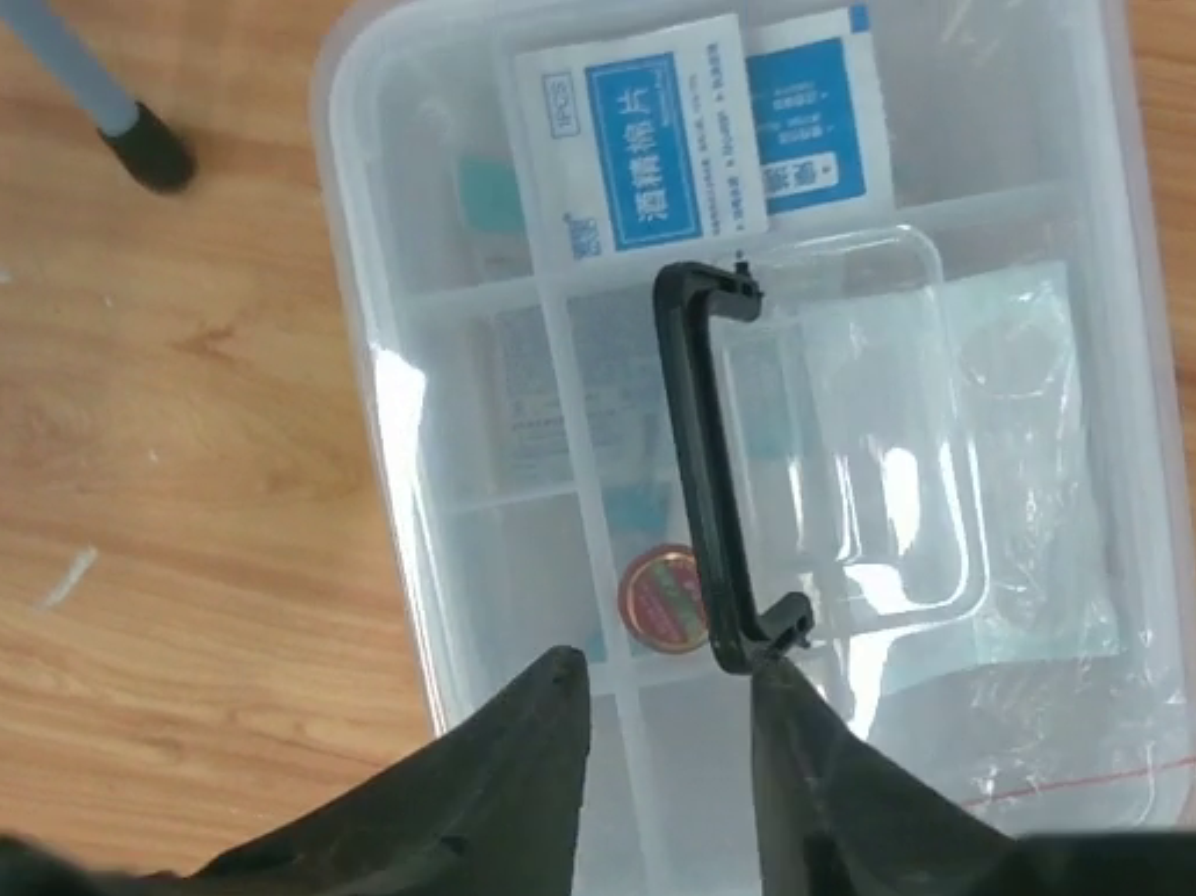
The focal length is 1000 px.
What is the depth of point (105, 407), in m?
0.343
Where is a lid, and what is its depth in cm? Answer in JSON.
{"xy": [881, 147], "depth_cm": 22.3}
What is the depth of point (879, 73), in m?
0.222
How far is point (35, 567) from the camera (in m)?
0.350
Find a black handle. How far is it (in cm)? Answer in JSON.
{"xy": [695, 293], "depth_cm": 18.3}
